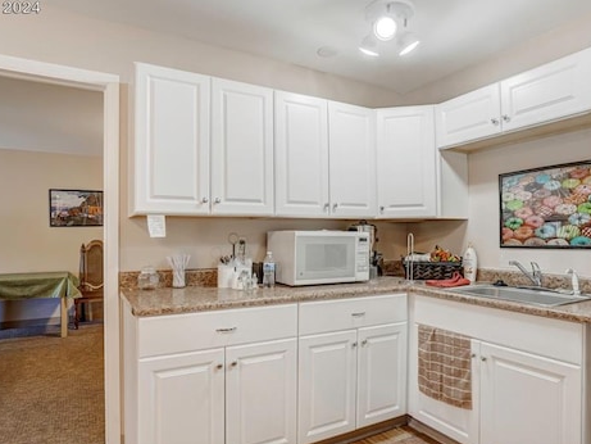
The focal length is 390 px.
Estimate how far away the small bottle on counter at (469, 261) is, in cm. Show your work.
Opposite edges: (470, 243), (470, 283)
Actual size ≈ 27.7 cm
Apparent size = 283 - 243 = 40 px
Distance = focal length · actual size / apparent size = 390 · 27.7 / 40 = 270.1 cm
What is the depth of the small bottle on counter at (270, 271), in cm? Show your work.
Opposite edges: (269, 251), (269, 287)
Actual size ≈ 23.0 cm
Apparent size = 287 - 251 = 36 px
Distance = focal length · actual size / apparent size = 390 · 23.0 / 36 = 249.2 cm
